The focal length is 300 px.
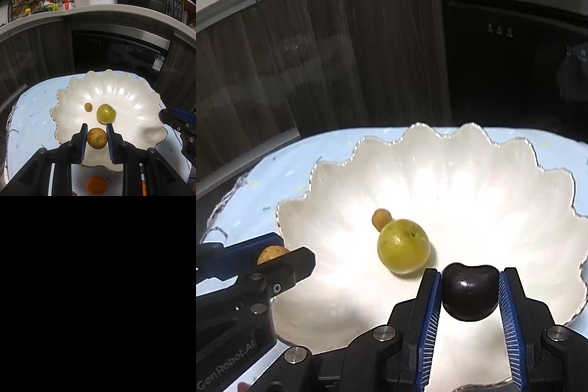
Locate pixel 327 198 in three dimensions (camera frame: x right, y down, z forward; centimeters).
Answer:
(-7.2, 0.3, 32.6)

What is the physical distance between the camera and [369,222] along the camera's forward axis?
33.1cm

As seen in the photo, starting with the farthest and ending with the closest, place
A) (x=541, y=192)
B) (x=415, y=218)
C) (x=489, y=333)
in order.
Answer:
(x=415, y=218)
(x=541, y=192)
(x=489, y=333)

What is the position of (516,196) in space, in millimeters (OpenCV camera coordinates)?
(120, 1, 272)

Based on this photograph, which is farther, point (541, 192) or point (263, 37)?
point (263, 37)

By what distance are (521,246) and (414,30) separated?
60.7 centimetres

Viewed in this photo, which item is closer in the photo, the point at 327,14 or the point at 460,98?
the point at 327,14

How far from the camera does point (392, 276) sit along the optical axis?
0.28 m

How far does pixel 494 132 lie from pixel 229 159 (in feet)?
1.94

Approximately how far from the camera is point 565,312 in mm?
156

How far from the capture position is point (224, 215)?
1.345 feet

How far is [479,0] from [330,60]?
0.34 meters

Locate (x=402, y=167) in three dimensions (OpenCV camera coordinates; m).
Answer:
(0.012, -0.032, 0.343)

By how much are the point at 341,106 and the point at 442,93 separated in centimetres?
28.3

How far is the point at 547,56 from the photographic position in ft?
1.32

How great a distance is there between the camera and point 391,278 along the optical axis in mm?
274

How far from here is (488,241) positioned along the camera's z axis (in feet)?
0.91

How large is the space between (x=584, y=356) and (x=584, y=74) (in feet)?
1.44

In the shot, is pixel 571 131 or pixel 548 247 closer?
pixel 548 247

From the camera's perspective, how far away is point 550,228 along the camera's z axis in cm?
22.9

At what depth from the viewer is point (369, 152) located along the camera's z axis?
34.3 centimetres

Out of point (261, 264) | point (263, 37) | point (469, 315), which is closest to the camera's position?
point (469, 315)

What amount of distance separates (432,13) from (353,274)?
64.3cm
